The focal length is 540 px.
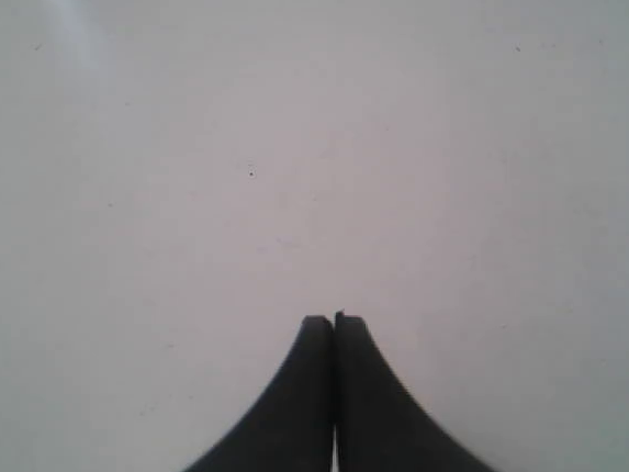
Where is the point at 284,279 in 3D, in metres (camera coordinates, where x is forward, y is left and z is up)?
(0.264, 0.014, -0.021)

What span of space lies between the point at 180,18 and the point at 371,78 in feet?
0.584

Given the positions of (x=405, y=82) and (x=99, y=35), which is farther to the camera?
(x=99, y=35)

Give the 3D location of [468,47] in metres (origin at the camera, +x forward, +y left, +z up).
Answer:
(0.382, -0.110, 0.135)

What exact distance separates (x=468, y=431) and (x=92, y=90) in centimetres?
32.2

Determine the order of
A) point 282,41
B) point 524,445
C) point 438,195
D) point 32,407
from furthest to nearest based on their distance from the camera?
point 282,41 > point 438,195 > point 32,407 > point 524,445

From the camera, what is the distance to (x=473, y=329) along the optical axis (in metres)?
0.240

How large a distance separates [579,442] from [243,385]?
0.436ft

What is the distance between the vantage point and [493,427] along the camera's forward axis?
214 mm

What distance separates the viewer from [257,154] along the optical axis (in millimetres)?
323

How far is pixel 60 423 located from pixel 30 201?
0.457 ft

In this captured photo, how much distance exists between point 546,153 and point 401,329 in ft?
0.472

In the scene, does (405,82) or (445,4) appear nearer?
(405,82)

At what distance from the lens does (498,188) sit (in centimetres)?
29.1

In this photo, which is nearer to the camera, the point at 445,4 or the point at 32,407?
the point at 32,407

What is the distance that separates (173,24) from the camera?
429mm

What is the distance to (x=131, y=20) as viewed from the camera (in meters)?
0.438

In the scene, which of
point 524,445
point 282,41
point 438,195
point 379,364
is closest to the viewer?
point 379,364

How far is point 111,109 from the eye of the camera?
1.186 ft

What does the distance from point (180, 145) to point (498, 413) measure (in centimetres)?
23.1

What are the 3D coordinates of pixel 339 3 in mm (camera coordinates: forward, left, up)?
(435, -21, 190)

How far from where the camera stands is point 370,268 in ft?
0.868

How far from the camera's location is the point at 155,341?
248 mm
